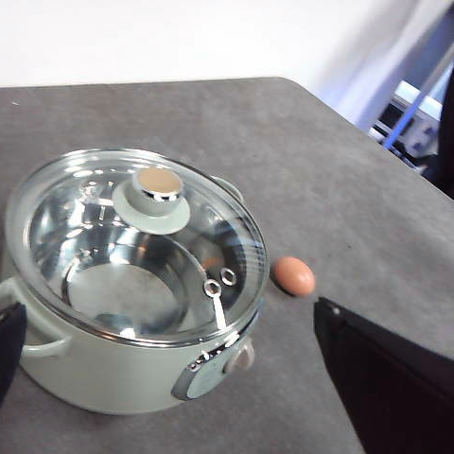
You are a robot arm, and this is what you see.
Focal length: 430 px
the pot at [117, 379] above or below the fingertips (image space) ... Below.
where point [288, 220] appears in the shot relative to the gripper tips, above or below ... Above.
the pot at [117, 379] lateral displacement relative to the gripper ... Left: 4.2 cm.
